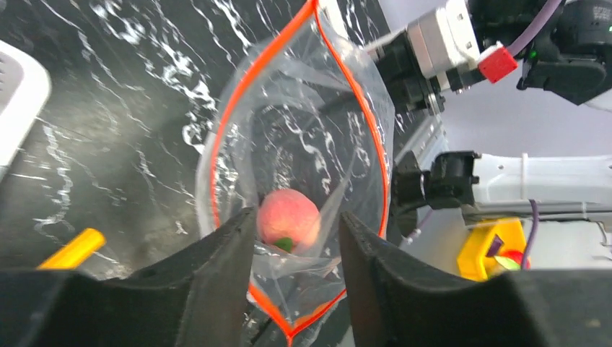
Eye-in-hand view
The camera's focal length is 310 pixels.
the white basket seen at (24, 76) lateral side:
left
end effector to the white basket seen at (24, 76) axial:
3.0 inches
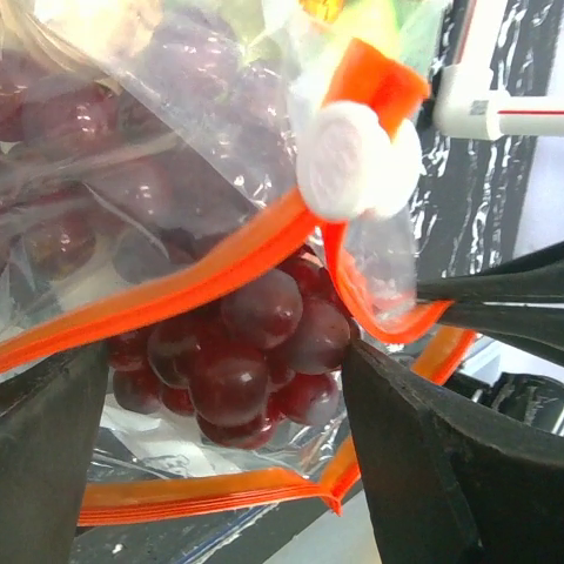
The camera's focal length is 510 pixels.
the bag seen at (106, 216) lateral side:
left
end effector to the bag seen at (106, 216) axial:
0.3 inches
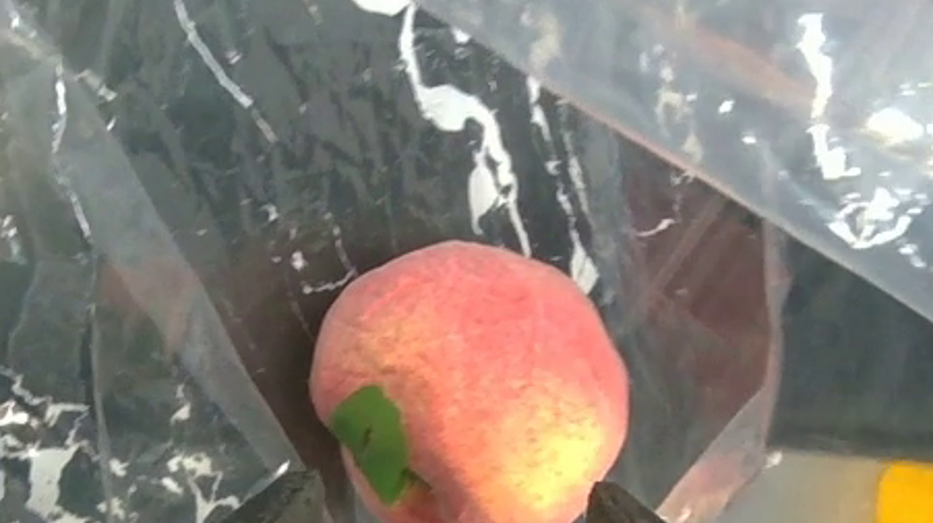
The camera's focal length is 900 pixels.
end effector to the peach seen at (470, 371) axial:
1.5 inches
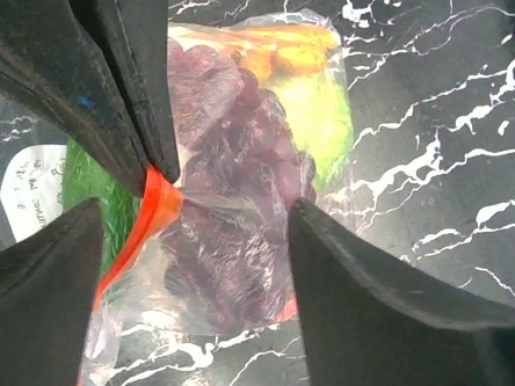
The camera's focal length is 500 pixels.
end effector to the green vegetable seen at (88, 182) axial:
1.5 inches
